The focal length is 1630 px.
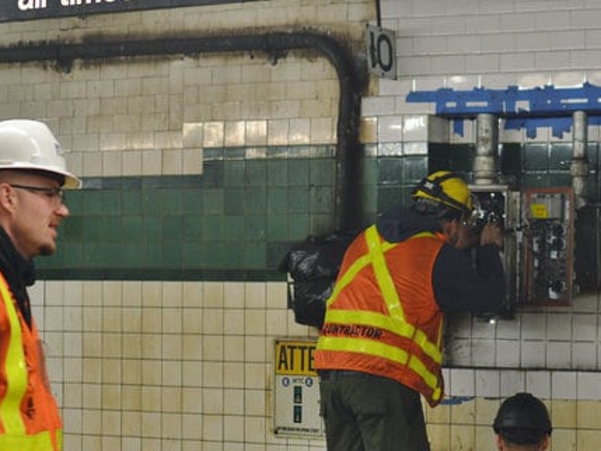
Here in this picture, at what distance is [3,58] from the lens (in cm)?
822

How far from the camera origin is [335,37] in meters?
7.41

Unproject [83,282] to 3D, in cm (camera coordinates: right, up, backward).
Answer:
(-107, -28, -806)

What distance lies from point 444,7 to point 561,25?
1.77 ft

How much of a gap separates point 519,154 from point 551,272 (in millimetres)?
588

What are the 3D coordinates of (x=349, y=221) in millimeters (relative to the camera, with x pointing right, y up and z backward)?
(223, 16, -7396)

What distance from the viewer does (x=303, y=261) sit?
24.3ft

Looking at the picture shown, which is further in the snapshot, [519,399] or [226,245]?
[226,245]

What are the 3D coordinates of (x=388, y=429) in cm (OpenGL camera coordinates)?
(37, -86, -686)

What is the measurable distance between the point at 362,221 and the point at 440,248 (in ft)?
2.04

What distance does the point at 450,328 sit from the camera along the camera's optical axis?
7.17 metres

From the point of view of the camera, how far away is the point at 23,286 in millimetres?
4876

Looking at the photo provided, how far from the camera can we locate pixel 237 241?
25.2 ft

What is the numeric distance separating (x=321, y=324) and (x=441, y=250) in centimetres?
80

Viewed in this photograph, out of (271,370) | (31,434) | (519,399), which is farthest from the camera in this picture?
(271,370)

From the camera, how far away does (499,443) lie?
6189mm

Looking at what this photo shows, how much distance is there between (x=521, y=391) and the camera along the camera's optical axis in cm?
694

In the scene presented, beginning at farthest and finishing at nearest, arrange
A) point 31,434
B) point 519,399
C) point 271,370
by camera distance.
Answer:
point 271,370 > point 519,399 > point 31,434

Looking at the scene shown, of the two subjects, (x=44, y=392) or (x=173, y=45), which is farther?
(x=173, y=45)

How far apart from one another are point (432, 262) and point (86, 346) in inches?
78.6

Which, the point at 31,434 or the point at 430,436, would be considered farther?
the point at 430,436

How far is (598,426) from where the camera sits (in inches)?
269

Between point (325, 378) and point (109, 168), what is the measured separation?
66.9 inches
